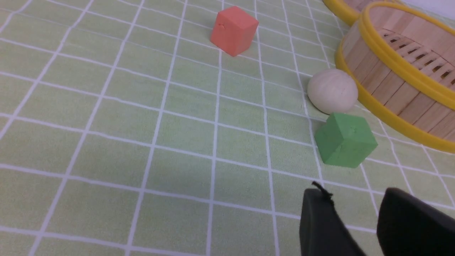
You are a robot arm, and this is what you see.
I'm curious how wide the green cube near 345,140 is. 55 millimetres
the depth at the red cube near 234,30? 338 millimetres
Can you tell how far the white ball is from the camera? 326 millimetres
